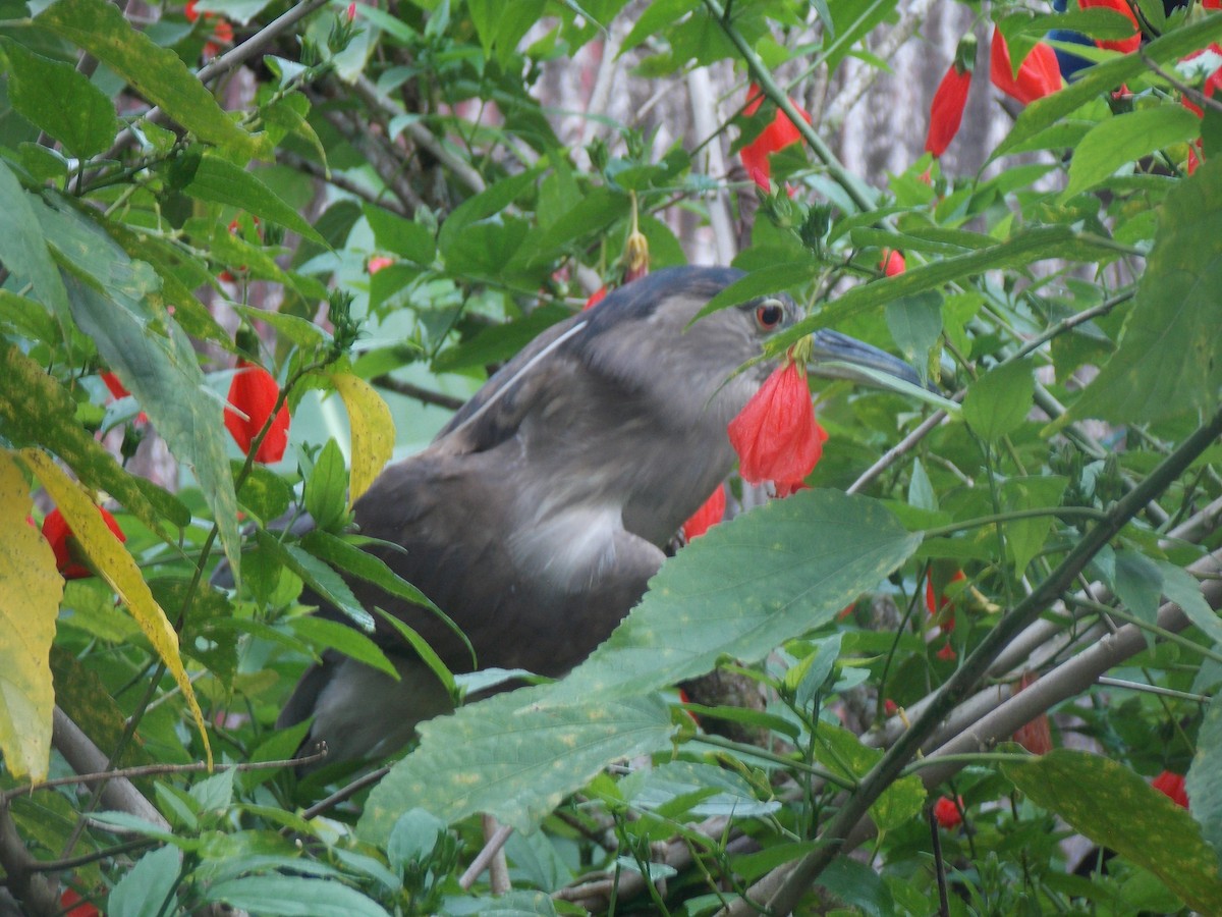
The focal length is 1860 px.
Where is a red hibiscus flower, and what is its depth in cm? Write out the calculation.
Location: (778, 432)
Edges: (777, 493), (789, 357)
Size in pixels = √((789 - 777)² + (493 - 357)²) = 137 px
Physical size ≈ 6.0 cm
Distance = focal length · physical size / size in pixels = 1860 · 6.0 / 137 = 81.5 cm
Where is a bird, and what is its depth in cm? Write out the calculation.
Location: (556, 496)
Edges: (301, 746), (786, 295)
Size in pixels = √((786 - 301)² + (746 - 295)²) = 662 px
Physical size ≈ 40.8 cm
Distance = focal length · physical size / size in pixels = 1860 · 40.8 / 662 = 114.6 cm
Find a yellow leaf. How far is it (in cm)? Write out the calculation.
Location: (116, 571)
Edges: (36, 448), (212, 762)
Size in pixels = √((212 - 36)² + (762 - 448)²) = 360 px
Physical size ≈ 11.0 cm
Distance = focal length · physical size / size in pixels = 1860 · 11.0 / 360 = 56.8 cm
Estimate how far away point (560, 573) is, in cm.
109.8
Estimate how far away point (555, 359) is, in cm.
116.9
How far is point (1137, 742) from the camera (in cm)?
94.0
